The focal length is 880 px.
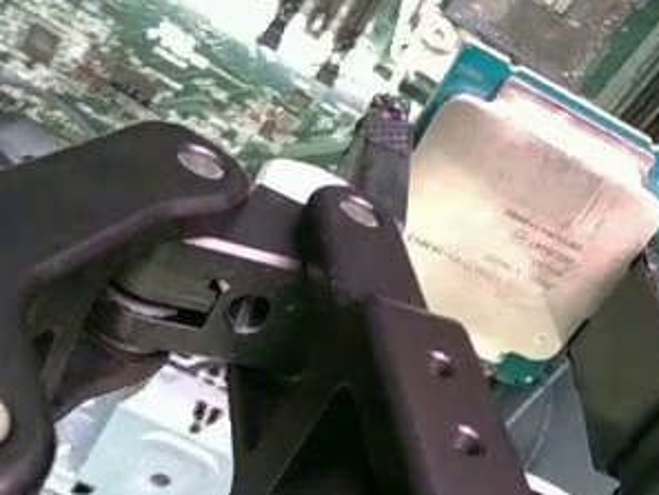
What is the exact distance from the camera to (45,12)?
30.4 cm

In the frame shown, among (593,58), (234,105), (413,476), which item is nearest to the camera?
(413,476)

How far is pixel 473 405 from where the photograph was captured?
8.2 cm

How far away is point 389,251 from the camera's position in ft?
0.346

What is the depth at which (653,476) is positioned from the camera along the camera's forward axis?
0.115 metres

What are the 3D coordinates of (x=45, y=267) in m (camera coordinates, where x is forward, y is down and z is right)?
(0.081, 0.002, -0.025)

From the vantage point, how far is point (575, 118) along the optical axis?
0.453ft

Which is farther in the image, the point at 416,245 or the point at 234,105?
the point at 234,105

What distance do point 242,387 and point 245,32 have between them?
208 millimetres

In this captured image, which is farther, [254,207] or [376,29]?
[376,29]

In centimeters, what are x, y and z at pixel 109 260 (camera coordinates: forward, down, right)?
(9.1, 0.1, -2.1)

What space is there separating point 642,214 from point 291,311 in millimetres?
65

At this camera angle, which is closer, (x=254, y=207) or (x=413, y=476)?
(x=413, y=476)

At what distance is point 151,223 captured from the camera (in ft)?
0.310

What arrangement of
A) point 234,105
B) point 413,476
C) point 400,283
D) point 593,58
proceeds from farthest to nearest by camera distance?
point 234,105 > point 593,58 > point 400,283 > point 413,476

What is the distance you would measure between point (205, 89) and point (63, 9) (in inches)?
2.00

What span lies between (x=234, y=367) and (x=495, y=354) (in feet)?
0.203

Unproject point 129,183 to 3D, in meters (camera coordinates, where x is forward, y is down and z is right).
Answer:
(0.097, -0.007, -0.021)

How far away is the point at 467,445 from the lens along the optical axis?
7.8 centimetres

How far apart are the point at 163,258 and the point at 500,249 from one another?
6.5 centimetres

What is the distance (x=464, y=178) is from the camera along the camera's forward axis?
0.139 meters

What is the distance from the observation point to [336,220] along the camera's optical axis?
107 mm
